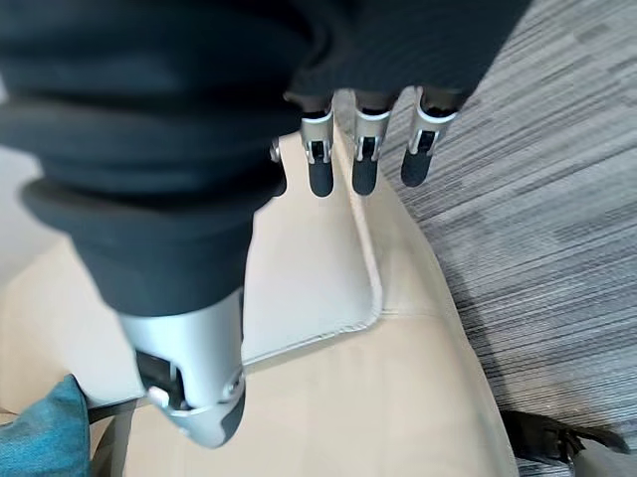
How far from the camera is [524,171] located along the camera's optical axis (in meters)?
0.627

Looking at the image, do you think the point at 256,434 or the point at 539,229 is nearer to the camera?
the point at 256,434

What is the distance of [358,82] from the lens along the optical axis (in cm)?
6.3

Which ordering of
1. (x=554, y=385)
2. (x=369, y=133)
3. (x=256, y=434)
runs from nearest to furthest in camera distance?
(x=369, y=133) < (x=256, y=434) < (x=554, y=385)

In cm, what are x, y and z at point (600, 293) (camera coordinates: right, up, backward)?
(48.6, -6.4, -52.1)

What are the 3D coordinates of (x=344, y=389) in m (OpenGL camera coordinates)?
(0.036, -0.124, -0.292)

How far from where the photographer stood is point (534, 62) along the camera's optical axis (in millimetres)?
680

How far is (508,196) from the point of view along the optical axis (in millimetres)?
629

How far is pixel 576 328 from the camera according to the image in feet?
1.720

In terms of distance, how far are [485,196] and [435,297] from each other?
1.389ft

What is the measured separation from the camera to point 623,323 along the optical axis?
49.6 centimetres

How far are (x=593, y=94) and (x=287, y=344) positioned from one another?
0.757 meters

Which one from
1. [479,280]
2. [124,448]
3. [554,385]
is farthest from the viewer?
[479,280]

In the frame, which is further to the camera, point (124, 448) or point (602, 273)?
point (602, 273)

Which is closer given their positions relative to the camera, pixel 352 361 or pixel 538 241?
pixel 352 361

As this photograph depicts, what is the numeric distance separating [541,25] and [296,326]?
88.6cm

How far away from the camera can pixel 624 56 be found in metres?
0.592

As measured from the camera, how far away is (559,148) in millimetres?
607

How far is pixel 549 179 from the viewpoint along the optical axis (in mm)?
602

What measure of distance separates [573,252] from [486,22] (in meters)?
0.669

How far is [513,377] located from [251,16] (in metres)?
0.668

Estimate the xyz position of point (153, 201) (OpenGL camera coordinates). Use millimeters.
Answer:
(-25, 9, -52)

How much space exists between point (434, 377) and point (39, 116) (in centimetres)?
31.3
